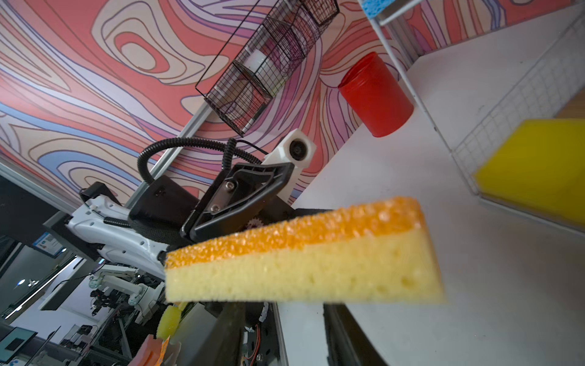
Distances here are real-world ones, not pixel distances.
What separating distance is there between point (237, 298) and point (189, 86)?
63.0 cm

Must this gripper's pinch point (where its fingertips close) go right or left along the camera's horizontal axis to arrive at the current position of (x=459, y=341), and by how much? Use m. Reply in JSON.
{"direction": "right", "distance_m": 0.175}

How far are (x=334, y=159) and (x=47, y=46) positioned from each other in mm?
790

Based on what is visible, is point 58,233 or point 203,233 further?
point 58,233

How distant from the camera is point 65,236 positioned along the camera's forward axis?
306 millimetres

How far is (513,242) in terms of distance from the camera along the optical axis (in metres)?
0.214

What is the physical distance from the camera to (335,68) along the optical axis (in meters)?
0.642

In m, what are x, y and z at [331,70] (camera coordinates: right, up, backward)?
(0.159, 0.329, -0.642)

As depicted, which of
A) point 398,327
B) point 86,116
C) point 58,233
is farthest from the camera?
point 86,116

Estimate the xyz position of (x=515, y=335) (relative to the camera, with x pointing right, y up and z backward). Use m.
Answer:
(0.203, -0.123, -0.177)

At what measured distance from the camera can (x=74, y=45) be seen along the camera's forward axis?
512 millimetres

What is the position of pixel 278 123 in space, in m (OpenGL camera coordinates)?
(-0.010, 0.179, -0.657)

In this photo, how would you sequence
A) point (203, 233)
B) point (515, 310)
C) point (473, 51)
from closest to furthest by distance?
1. point (203, 233)
2. point (515, 310)
3. point (473, 51)

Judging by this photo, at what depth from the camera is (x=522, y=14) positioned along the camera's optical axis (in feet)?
1.349

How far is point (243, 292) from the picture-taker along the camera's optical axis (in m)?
0.084

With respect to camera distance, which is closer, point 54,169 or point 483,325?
point 483,325

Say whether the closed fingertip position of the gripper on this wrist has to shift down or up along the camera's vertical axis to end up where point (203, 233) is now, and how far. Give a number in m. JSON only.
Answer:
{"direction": "up", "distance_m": 0.019}

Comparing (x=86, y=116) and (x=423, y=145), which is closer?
(x=423, y=145)

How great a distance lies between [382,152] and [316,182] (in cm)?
20.9

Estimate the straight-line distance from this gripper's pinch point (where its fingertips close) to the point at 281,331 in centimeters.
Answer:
34.7

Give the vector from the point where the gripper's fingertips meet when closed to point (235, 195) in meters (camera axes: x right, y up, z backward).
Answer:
(-0.034, 0.041, -0.064)

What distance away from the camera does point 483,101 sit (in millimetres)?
347

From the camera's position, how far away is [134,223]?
0.200 m

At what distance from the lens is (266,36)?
558mm

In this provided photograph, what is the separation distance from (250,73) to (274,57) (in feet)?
0.510

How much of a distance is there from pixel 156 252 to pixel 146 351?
50.9 cm

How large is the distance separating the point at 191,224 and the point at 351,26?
71.7cm
